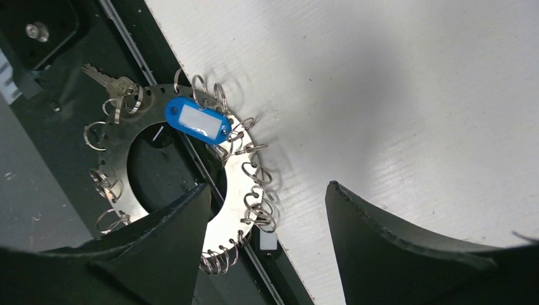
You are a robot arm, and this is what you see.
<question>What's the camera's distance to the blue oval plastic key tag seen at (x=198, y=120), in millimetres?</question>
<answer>It's about 188 mm away.</answer>
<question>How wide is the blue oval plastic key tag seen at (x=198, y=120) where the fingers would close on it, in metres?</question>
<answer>It measures about 0.021 m.</answer>
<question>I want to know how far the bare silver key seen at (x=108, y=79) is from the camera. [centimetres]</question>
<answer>Close to 20.8 cm.</answer>
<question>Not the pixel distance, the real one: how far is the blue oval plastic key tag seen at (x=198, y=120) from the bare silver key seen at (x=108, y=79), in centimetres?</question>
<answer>Best guess: 8.5 cm.</answer>
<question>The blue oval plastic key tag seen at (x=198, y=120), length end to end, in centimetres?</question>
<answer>That's around 5.0 cm.</answer>
